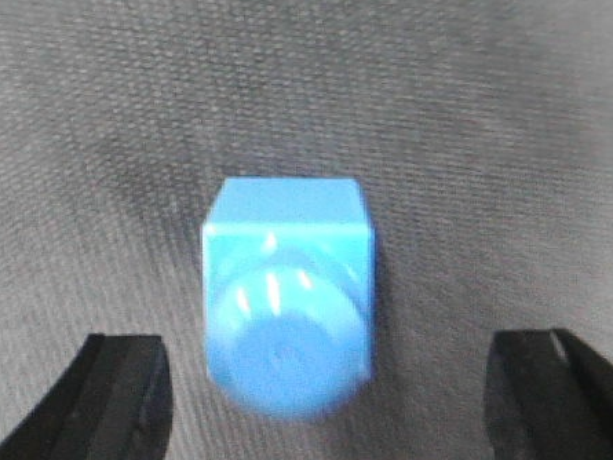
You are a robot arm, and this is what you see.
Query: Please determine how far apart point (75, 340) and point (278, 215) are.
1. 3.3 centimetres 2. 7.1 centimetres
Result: 2
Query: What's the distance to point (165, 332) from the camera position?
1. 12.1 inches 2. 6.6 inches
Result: 2
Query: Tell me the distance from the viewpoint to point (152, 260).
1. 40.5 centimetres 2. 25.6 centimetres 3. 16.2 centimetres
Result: 3
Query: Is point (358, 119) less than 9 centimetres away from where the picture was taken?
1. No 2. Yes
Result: 1
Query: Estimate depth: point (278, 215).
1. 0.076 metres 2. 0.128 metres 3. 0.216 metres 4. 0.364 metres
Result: 2
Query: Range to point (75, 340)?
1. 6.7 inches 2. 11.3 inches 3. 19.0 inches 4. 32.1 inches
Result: 1
